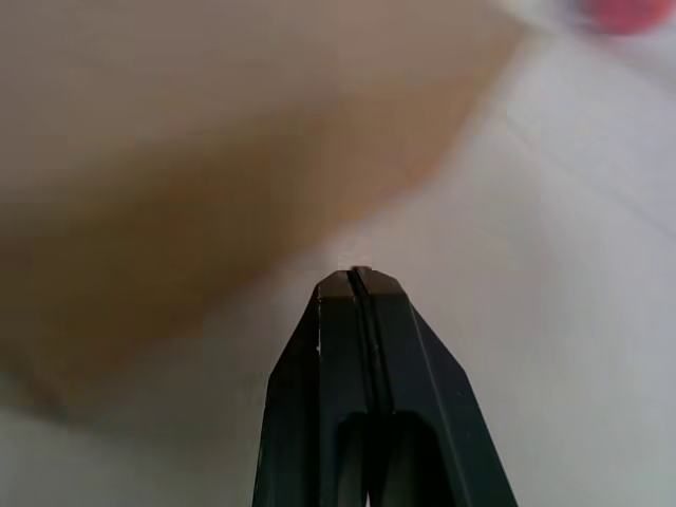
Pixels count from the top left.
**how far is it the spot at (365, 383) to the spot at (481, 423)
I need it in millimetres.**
17

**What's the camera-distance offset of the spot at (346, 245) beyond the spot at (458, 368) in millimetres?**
61

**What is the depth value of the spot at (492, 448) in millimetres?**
56

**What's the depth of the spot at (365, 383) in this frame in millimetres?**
59

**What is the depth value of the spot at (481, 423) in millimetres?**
58

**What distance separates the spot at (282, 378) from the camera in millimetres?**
62

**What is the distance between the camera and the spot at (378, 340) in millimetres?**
65

